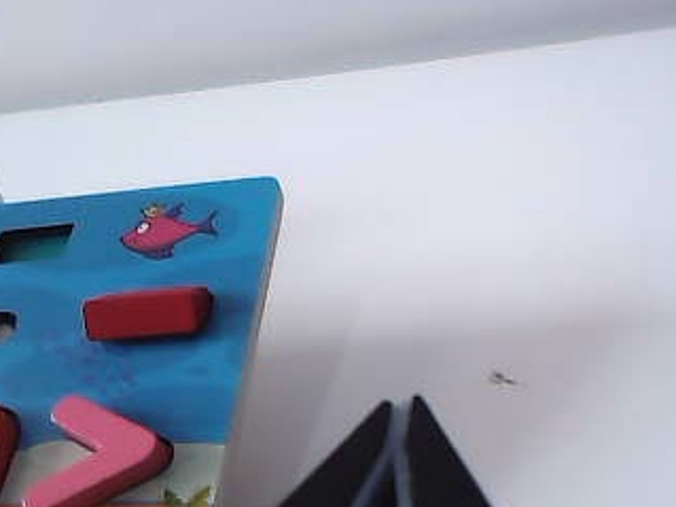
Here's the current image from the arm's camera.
range to the surface at column 600, row 484 ... 25.5 cm
Euclidean the surface at column 304, row 238–the surface at column 594, row 9 ... 25.6 cm
closest between the surface at column 454, row 211 and the surface at column 594, row 9 ... The surface at column 454, row 211
camera range to the surface at column 68, row 442 ... 26.6 cm
camera depth of the surface at column 657, row 47 ... 50.3 cm
